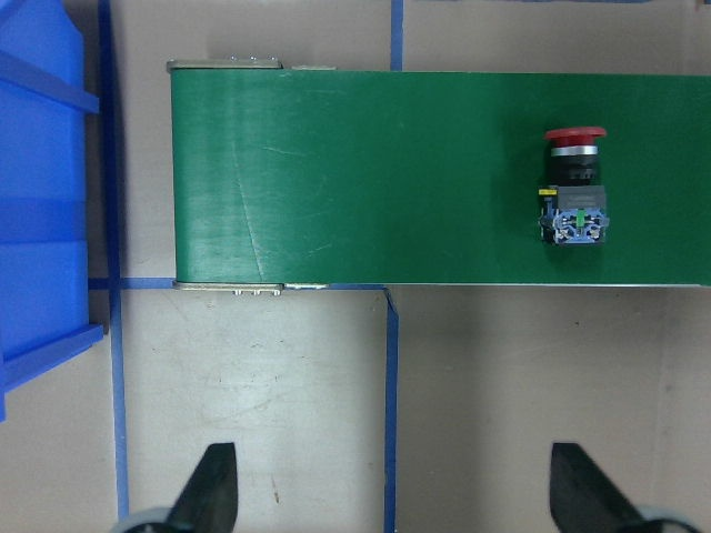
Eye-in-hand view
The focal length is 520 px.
> What's the depth to the spot at pixel (x=442, y=333)? Measure in inches. Leave out the unit.
17.7
> What's the depth to the spot at pixel (x=203, y=153)? Measure in inches. Leave out the unit.
14.3
> What's the depth to the spot at pixel (x=333, y=48)? Measure in inches. Leave out the unit.
16.7
> What's the depth to the spot at pixel (x=438, y=160)? Measure in inches. Leave out the unit.
14.4
> What's the depth to the spot at pixel (x=383, y=362)? Measure in inches. Leave out the unit.
17.8
> What's the depth to the spot at pixel (x=22, y=363)? Measure in inches. Leave out the unit.
13.4
> How far is the spot at pixel (x=649, y=360) from me, looking through this camera? Measure in inches. Leave out the unit.
17.9
> Now find how far the spot at pixel (x=22, y=363) is from the spot at pixel (x=649, y=360). Measure in inches. Leave out the unit.
19.4
